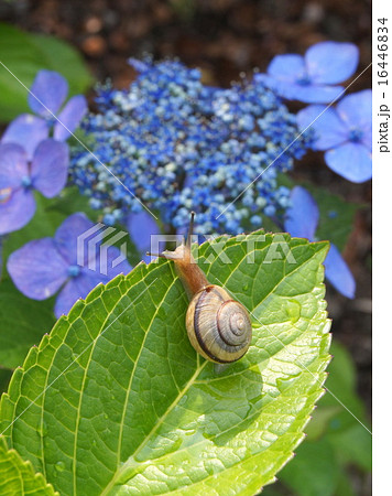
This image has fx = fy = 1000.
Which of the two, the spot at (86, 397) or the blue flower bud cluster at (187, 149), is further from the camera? The blue flower bud cluster at (187, 149)
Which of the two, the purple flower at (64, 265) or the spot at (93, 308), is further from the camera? The purple flower at (64, 265)
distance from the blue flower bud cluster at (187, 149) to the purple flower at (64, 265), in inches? Around 2.3 inches
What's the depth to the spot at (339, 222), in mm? Around 380 millimeters
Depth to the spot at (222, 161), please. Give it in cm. Around 34.2 centimeters
